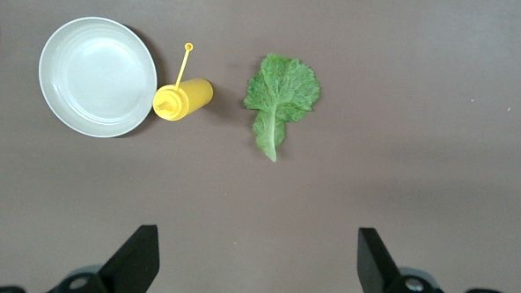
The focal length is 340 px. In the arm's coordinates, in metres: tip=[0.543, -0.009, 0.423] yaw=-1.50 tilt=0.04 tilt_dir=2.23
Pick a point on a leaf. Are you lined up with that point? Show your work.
Leaf: pixel (284, 90)
Where the gripper would land: (283, 113)
Offset right in the picture ≈ 0.002 m
Offset up in the picture ≈ 0.038 m
Picture right, in the arm's axes = (cos(yaw), sin(yaw)) = (cos(-1.50), sin(-1.50)) = (0.071, -0.997)
Picture up, in the arm's axes = (-sin(yaw), cos(yaw)) = (0.997, 0.071)
Move = offset right · picture right + offset up · picture up = 0.002 · (0.071, -0.997) + 0.038 · (0.997, 0.071) = (0.038, 0.001) m
New position = tip + move = (0.543, -0.009) + (0.038, 0.001) = (0.581, -0.008) m
Distance to move = √(0.038² + 0.001²) = 0.038 m
Lined up (within 0.02 m)? 0.038 ≥ 0.02, so no
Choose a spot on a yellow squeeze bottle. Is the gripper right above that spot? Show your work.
Yellow squeeze bottle: pixel (177, 100)
Where the gripper would land: (283, 113)
Offset right in the picture ≈ -0.132 m
Offset up in the picture ≈ 0.036 m
Picture right, in the arm's axes = (cos(yaw), sin(yaw)) = (cos(-1.50), sin(-1.50)) = (0.071, -0.997)
Picture up, in the arm's axes = (-sin(yaw), cos(yaw)) = (0.997, 0.071)
Move = offset right · picture right + offset up · picture up = -0.132 · (0.071, -0.997) + 0.036 · (0.997, 0.071) = (0.027, 0.134) m
New position = tip + move = (0.543, -0.009) + (0.027, 0.134) = (0.570, 0.125) m
Distance to move = √(0.027² + 0.134²) = 0.137 m
Lined up (within 0.02 m)? 0.137 ≥ 0.02, so no
